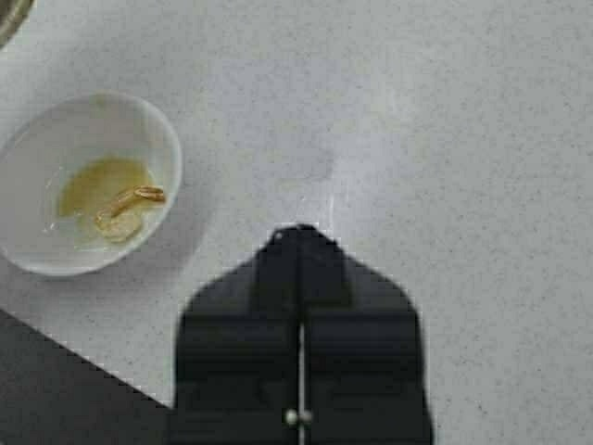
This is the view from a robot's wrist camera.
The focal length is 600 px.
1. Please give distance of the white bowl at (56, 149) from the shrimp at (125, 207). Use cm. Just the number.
7.4
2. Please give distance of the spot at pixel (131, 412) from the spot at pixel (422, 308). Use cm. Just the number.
89.9
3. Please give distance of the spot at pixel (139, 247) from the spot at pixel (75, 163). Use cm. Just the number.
8.8
